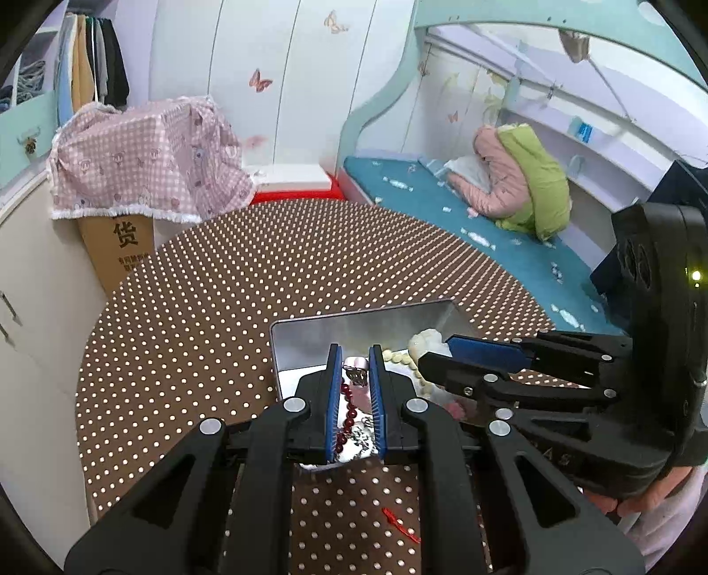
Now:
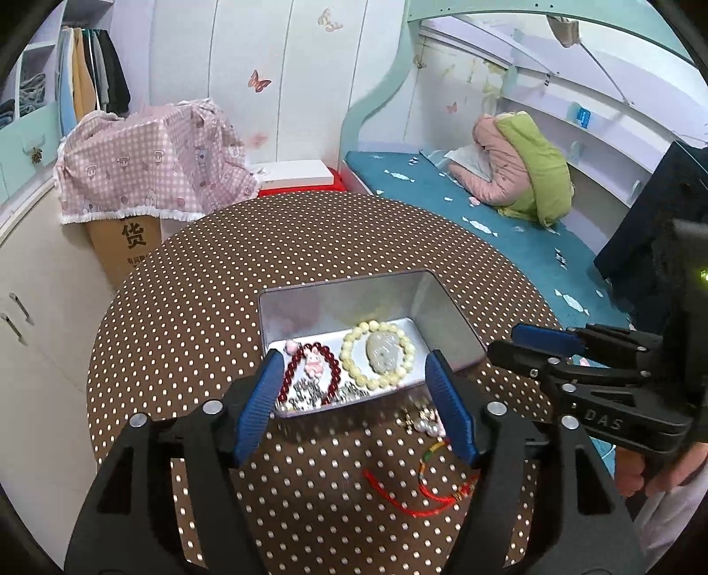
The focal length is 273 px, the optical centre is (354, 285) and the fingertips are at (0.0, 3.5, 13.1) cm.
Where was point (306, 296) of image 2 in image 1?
[322, 325]
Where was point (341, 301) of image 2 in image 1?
[358, 329]
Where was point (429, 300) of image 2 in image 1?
[446, 329]
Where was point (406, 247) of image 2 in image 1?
[410, 261]
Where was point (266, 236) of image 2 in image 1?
[269, 248]
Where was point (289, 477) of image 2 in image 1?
[305, 518]
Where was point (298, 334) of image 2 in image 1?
[312, 363]
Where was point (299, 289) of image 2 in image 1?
[316, 320]
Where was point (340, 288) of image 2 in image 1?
[359, 317]
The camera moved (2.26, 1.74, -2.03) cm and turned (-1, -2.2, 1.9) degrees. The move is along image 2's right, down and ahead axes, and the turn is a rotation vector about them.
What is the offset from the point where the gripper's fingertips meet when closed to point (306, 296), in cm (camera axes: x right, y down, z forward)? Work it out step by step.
Match in image 1: (322, 325)
Lens distortion: small
Corrected for the turn = (322, 325) rotated by (1, 2.2, -1.9) degrees = (334, 321)
Disparity in x = 334 − 306 = 28 px
Pixels from centre = 334 − 354 = -20 px
Depth = (focal length × move right − pixels from centre × move ahead) / disparity = (273 × 2.26 − (-20) × (-2.03)) / 28 = (616.98 − 40.6) / 28 = 576.38 / 28 = 20.6 cm
Right of the camera = (x − centre x) × depth / focal length = (306 − 354) × 20.6 / 273 = -3.6 cm
Down from the camera = (y − centre y) × depth / focal length = (296 − 285) × 20.6 / 273 = 0.8 cm
Offset = (right, down, depth) − fingertips = (-3.6, 0.8, 20.6) − (0.0, 3.5, 13.1) = (-3.6, -2.7, 7.5) cm
Is that point where the fingertips would close? no
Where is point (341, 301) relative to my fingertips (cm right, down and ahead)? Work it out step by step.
Match in image 1: (358, 329)
Lens distortion: small
Corrected for the turn = (358, 329) rotated by (1, 2.2, -1.9) degrees = (370, 324)
Disparity in x = 370 − 341 = 29 px
Pixels from centre = 370 − 354 = 16 px
Depth = (focal length × move right − pixels from centre × move ahead) / disparity = (273 × 2.26 − 16 × (-2.03)) / 29 = (616.98 − (-32.48)) / 29 = 649.46 / 29 = 22.4 cm
Right of the camera = (x − centre x) × depth / focal length = (341 − 354) × 22.4 / 273 = -1.1 cm
Down from the camera = (y − centre y) × depth / focal length = (301 − 285) × 22.4 / 273 = 1.3 cm
Offset = (right, down, depth) − fingertips = (-1.1, 1.3, 22.4) − (0.0, 3.5, 13.1) = (-1.1, -2.2, 9.3) cm
Is that point where the fingertips would close? no
